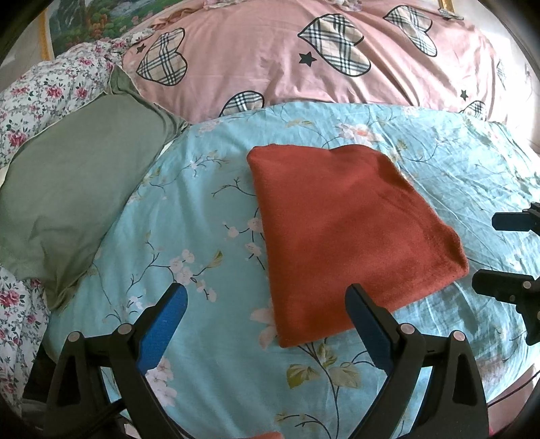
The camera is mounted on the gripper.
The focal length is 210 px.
Locate a light blue floral sheet and estimate the distance from the camera (centimeters).
(x=203, y=236), 30 centimetres

I need to know: is the rust-red garment seen at (x=348, y=233) nearer the camera than the spot at (x=200, y=156) is?
Yes.

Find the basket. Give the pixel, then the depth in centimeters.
This photo doesn't show any basket.

